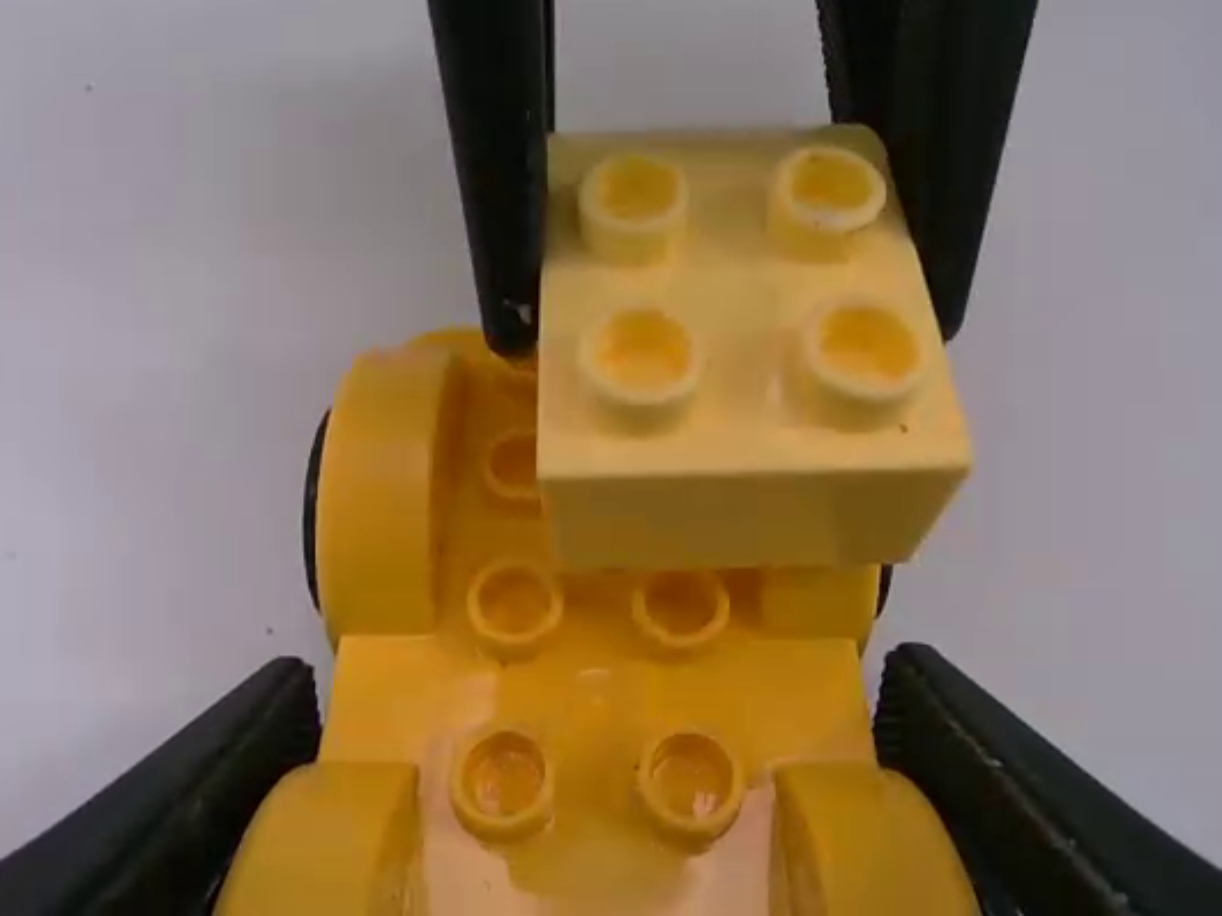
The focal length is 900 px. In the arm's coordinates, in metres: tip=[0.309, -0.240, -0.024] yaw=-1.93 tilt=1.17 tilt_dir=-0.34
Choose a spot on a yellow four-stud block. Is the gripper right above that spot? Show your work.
Yellow four-stud block: at (753, 309)
Spot straight below the gripper: (597, 703)
Gap right in the image ≈ 0.016 m
Gap up in the image ≈ 0.017 m
Image right, in the arm's axes = (cos(yaw), sin(yaw)) = (cos(-1.93), sin(-1.93)) = (-0.352, -0.936)
Image up, in the arm's axes = (-sin(yaw), cos(yaw)) = (0.936, -0.352)
Move = gap right × image right + gap up × image up = 0.016 × (-0.352, -0.936) + 0.017 × (0.936, -0.352) = (0.010, -0.021) m
New position = tip + move = (0.309, -0.240) + (0.010, -0.021) = (0.319, -0.261) m
Length of the move = √(0.010² + (-0.021)²) = 0.023 m
Lined up (within 0.02 m)? 0.023 ≥ 0.02, so no
